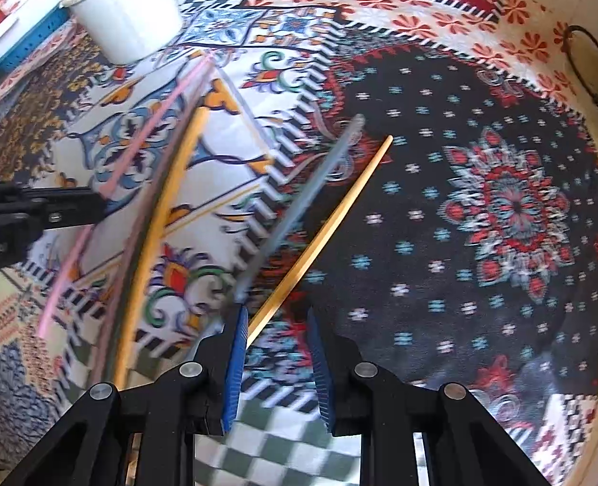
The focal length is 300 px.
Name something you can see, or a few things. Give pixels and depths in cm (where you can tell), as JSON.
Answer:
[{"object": "grey chopstick", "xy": [307, 198], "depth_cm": 14.7}, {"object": "white cup", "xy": [129, 6], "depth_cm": 14.3}, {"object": "blue tray", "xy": [29, 35]}, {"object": "thin yellow chopstick", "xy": [331, 222], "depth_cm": 14.2}]

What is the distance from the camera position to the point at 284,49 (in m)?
0.183

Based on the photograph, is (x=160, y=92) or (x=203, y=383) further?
(x=160, y=92)

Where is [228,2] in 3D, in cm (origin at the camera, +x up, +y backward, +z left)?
(23.7, -21.3, 6.3)

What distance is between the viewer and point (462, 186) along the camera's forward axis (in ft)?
0.470

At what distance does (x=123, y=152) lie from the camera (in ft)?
0.538

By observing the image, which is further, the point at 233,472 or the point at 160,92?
the point at 160,92

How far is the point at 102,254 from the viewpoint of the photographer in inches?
5.65

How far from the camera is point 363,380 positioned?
0.234ft

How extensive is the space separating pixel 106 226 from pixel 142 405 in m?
0.128

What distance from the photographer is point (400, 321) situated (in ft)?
0.416

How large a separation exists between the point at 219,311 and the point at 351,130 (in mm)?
120

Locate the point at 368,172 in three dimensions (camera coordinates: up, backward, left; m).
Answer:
(0.036, -0.149, -0.037)

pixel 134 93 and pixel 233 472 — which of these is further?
pixel 134 93

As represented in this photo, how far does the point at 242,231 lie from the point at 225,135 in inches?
2.43

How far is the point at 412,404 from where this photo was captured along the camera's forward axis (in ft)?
0.214

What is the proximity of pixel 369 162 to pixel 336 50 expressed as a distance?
0.329 feet

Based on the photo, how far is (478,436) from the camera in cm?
5.0
